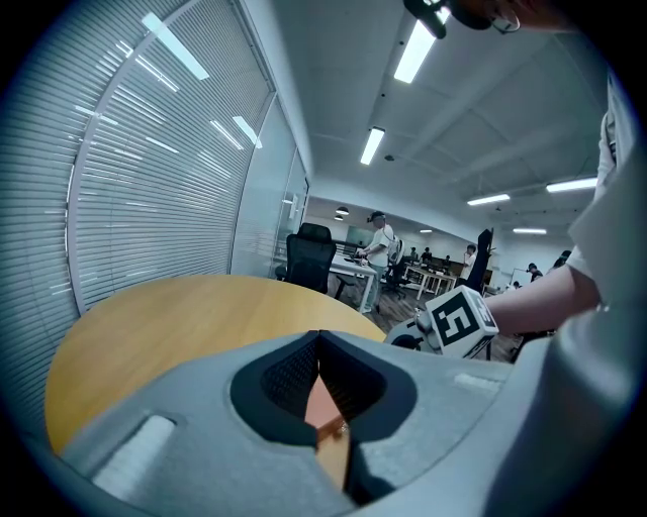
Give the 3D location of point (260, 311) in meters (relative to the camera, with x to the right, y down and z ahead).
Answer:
(-0.226, 0.201, 0.523)

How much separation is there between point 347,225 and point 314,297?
4.616 m

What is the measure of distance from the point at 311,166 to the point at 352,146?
3.830ft

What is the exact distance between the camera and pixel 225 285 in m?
0.660

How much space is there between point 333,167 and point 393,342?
475.7 centimetres

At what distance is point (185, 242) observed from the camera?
72.7 centimetres

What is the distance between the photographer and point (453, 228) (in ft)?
14.287

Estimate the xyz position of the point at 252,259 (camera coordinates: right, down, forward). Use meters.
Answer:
(-0.807, 0.021, 1.684)

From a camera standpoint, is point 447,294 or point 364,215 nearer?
point 447,294

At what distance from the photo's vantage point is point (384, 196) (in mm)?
4222

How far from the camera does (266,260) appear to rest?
214.0 centimetres

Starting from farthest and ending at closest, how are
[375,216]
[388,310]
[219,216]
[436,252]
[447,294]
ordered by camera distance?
1. [436,252]
2. [388,310]
3. [375,216]
4. [219,216]
5. [447,294]

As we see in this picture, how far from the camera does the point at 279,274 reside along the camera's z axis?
1.138 metres

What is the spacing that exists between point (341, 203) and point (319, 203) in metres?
0.811

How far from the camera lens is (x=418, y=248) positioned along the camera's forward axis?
5382 millimetres

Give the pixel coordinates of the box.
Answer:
(324, 405)

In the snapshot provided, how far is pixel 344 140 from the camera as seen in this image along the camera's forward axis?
3.151 metres

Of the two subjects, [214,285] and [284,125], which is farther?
[284,125]
